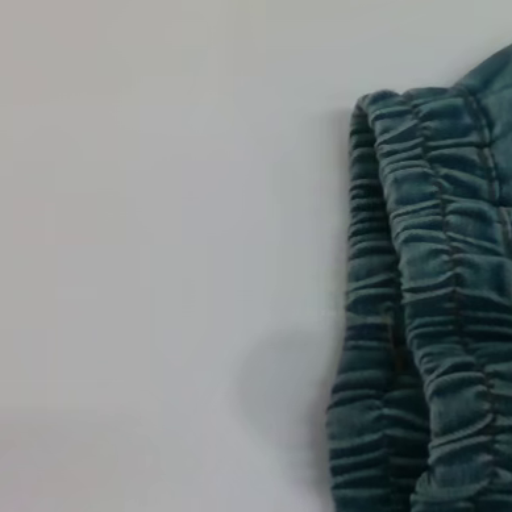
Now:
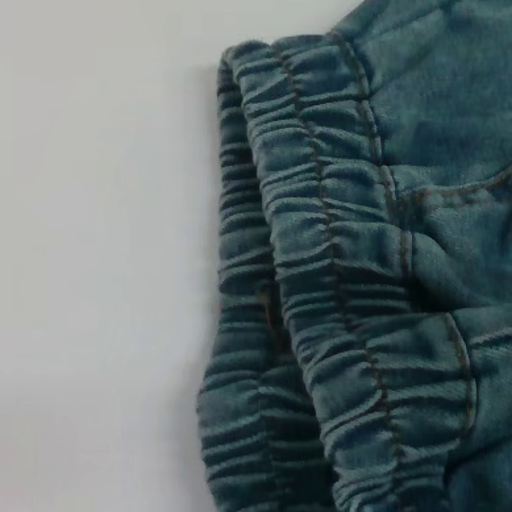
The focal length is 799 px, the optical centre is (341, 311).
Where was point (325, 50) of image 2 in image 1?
[450, 102]
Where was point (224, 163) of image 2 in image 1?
[354, 196]
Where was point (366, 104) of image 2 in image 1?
[487, 151]
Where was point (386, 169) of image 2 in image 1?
[503, 210]
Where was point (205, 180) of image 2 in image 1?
[335, 211]
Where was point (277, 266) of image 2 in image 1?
[403, 291]
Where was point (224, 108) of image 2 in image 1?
[356, 148]
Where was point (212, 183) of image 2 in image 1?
[341, 213]
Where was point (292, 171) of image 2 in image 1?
[419, 206]
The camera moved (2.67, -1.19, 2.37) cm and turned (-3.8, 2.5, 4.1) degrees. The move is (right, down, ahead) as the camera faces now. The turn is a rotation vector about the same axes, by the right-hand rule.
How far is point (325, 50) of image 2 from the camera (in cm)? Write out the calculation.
Same point in image 1: (450, 102)
Lens distortion: small
Corrected for the turn = (450, 102) rotated by (3.8, -2.5, -4.1) degrees = (399, 39)
Disparity in x = 399 − 325 = 74 px
Pixels from centre = 399 − 341 = 58 px
Depth = (focal length × move right − pixels from centre × move ahead) ÷ disparity = (799 × 2.67 − 58 × 2.37) ÷ 74 = (2133.33 − 137.46) ÷ 74 = 1995.87 ÷ 74 = 27.0 cm
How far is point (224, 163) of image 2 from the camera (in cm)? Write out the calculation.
Same point in image 1: (354, 196)
Lens distortion: small
Corrected for the turn = (354, 196) rotated by (3.8, -2.5, -4.1) degrees = (309, 142)
Disparity in x = 309 − 224 = 85 px
Pixels from centre = 309 − 341 = -32 px
Depth = (focal length × move right − pixels from centre × move ahead) ÷ disparity = (799 × 2.67 − (-32) × 2.37) ÷ 85 = (2133.33 − (-75.84)) ÷ 85 = 2209.17 ÷ 85 = 26.0 cm
